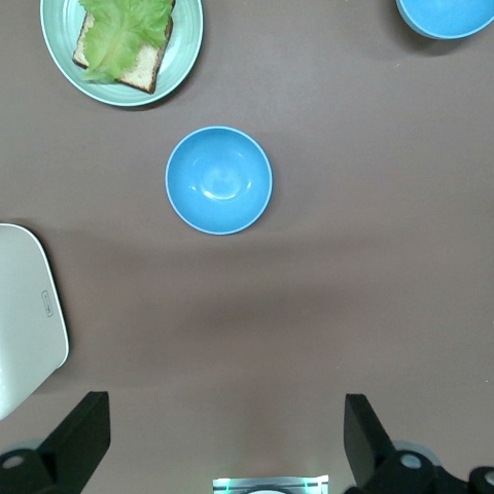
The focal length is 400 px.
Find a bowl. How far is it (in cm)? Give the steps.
Location: (217, 169)
Opposite edges: (219, 127), (219, 234)
Span in the image = 234 − 127 = 107 px
True span ≈ 13.5 cm
Distance = focal length × true span ÷ span in the image = 400 × 13.5 ÷ 107 = 50.5 cm
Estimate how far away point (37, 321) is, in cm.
52.3
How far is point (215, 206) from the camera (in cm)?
53.9
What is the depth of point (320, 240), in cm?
56.6
